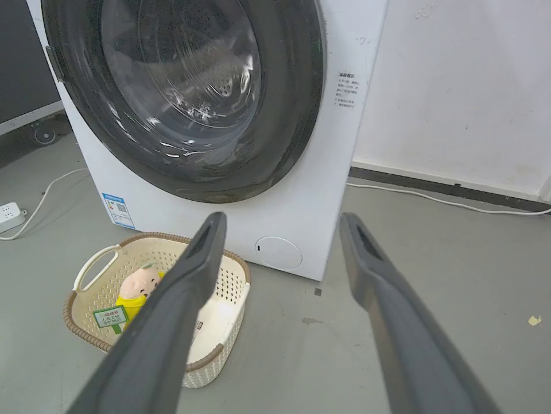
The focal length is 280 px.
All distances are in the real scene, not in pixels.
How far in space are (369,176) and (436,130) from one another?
0.264 metres

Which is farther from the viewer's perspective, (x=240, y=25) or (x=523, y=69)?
(x=523, y=69)

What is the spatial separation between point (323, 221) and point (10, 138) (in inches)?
61.62

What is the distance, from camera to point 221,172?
0.505 m

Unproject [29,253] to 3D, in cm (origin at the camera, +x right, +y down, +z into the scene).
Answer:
(-67.3, 12.7, 74.6)

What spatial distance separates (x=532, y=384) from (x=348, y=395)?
374 mm

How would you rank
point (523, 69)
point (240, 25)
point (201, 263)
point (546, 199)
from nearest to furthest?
1. point (201, 263)
2. point (240, 25)
3. point (523, 69)
4. point (546, 199)

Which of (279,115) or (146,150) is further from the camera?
(146,150)

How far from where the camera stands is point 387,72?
2.741ft

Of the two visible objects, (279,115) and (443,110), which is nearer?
(279,115)

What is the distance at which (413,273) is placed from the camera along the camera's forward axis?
0.739 metres

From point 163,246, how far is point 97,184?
26.7 cm

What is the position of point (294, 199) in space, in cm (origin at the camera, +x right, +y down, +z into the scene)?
(3.6, -1.6, 54.2)

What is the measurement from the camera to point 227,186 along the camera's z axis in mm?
515

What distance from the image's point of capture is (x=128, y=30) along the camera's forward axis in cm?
49.1

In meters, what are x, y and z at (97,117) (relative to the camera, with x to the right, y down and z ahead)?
(-0.341, -0.173, 0.528)

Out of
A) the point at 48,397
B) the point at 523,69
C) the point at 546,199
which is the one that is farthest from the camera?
the point at 546,199

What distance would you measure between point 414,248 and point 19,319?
99.9 cm

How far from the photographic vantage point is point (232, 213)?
2.013 ft

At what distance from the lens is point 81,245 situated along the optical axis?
77.1 cm

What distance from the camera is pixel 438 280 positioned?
28.54 inches

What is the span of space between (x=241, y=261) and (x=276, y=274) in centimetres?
19.4

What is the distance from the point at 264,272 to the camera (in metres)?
0.720
